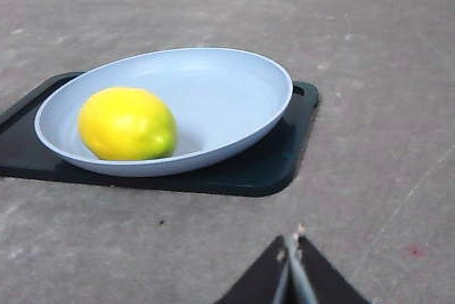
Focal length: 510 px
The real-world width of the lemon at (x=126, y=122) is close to 6.5 centimetres.
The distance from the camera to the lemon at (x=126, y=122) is 33.7 centimetres.
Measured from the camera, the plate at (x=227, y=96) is 45.3 centimetres away.
